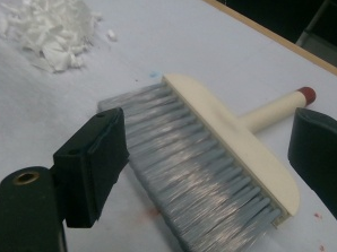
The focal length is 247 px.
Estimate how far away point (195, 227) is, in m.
0.153
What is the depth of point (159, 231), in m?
0.156
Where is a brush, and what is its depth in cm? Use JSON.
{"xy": [215, 150], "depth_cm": 19.8}
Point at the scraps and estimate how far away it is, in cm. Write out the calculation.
Location: (53, 28)
Endpoints: (0, 11), (88, 45)
Size in pixels = sqrt((88 - 0)^2 + (45 - 11)^2) = 94 px
True size: about 10.7 cm
Distance from the camera = focal length * true size / size in pixels = 247 * 10.7 / 94 = 28.1 cm
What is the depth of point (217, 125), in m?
0.210
